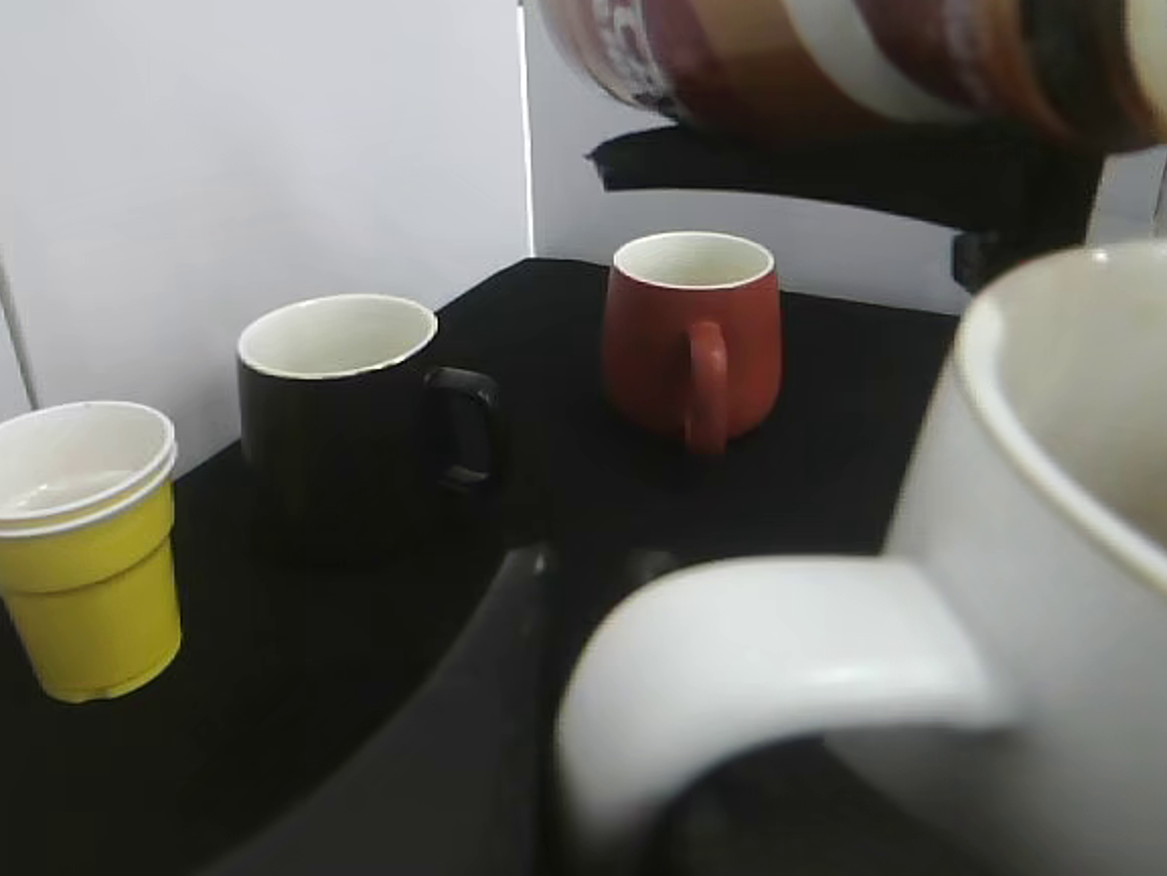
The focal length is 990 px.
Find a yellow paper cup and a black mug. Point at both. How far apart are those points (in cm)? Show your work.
Yellow paper cup: pixel (86, 548), depth ≈ 31.5 cm
Black mug: pixel (353, 412), depth ≈ 38.3 cm
Gap across the image ≈ 7.9 cm
Depth gap = 38.3 − 31.5 = 6.8 cm
Distance = √(gap across the image² + depth gap²) = √(7.9² + 6.8²) = 10.4 cm
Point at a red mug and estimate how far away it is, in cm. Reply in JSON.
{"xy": [691, 327], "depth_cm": 45.3}
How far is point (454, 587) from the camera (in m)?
0.39
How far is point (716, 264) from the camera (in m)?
0.51
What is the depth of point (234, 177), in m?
0.47
